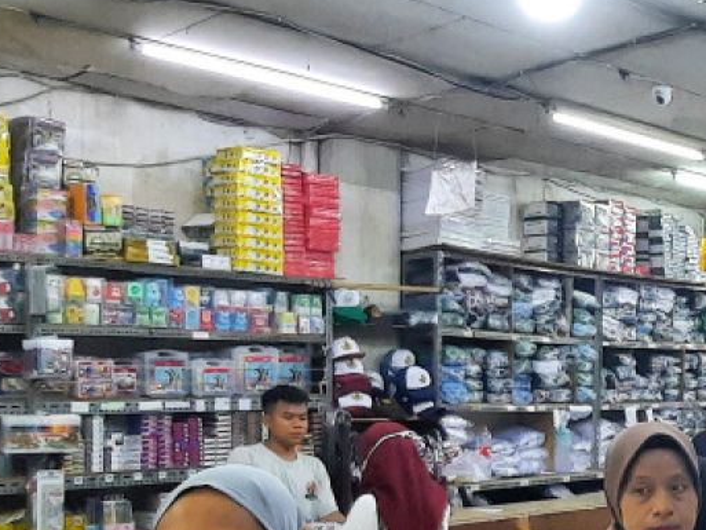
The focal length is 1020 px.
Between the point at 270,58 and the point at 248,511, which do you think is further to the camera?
the point at 270,58

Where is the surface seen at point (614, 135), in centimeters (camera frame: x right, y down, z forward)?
(180, -88, 718)

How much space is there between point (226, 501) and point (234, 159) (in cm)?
474

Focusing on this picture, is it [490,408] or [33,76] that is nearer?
[33,76]

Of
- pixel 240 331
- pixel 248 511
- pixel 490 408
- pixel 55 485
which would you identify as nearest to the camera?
pixel 248 511

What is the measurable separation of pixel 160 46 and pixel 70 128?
0.92m

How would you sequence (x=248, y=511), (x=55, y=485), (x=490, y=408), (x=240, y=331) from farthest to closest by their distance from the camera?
1. (x=490, y=408)
2. (x=240, y=331)
3. (x=55, y=485)
4. (x=248, y=511)

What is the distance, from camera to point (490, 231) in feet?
25.0

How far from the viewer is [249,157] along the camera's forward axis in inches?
239

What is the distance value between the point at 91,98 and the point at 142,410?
6.19 ft

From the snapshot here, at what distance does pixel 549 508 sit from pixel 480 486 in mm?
2586

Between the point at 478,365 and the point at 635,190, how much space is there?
3.12 metres

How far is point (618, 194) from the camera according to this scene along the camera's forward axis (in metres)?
9.64

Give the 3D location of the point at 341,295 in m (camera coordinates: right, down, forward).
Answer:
(-0.07, 0.21, 6.77)

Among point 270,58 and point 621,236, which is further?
point 621,236

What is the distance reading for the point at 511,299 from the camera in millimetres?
7803

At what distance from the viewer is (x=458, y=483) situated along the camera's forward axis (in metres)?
7.03

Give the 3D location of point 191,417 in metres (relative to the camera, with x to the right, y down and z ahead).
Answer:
(-0.92, 0.87, 5.74)

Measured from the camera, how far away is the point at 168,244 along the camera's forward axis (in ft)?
18.6

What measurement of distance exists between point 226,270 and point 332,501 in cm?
144

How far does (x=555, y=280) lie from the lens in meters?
8.28

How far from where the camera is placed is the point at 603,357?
877cm

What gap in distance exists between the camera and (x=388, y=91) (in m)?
6.34
